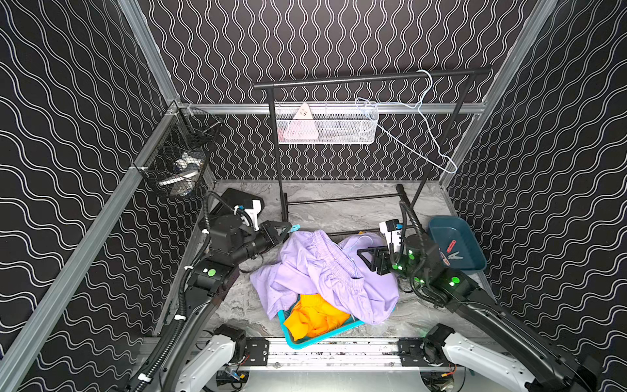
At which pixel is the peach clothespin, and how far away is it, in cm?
(445, 260), 94.3 cm
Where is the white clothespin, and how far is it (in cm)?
(454, 256), 95.9 cm
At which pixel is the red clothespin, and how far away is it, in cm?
(452, 243), 97.7 cm
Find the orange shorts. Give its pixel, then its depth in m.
(312, 315), 0.785 m
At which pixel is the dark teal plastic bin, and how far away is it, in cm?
(444, 230), 105.4 cm
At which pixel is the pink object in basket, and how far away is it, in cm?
(302, 126), 88.2 cm
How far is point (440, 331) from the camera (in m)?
0.68
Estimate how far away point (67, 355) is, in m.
0.54
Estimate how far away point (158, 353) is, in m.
0.41
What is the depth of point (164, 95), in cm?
89.3
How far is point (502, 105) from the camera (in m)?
0.89
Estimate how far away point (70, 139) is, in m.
0.53
